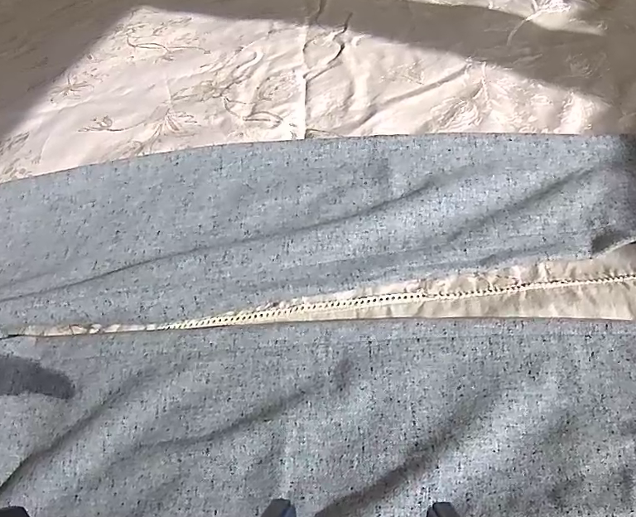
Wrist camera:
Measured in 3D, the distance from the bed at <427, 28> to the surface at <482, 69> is 120 millimetres.
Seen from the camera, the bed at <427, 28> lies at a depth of 739 millimetres.
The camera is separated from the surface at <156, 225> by 548 millimetres.
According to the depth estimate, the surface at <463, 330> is 427 millimetres from the camera.
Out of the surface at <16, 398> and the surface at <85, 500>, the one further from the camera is the surface at <16, 398>.
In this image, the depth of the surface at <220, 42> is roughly 779 millimetres.
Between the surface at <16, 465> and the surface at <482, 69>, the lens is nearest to the surface at <16, 465>.
